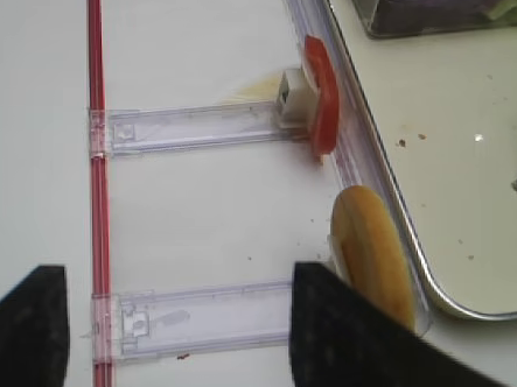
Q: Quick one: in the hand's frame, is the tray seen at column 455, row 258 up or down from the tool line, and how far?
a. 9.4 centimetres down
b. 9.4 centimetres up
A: a.
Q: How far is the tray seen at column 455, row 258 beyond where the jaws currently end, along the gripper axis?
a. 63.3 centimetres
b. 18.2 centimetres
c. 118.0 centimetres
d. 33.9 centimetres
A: b.
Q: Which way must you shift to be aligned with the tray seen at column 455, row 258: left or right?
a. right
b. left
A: a.
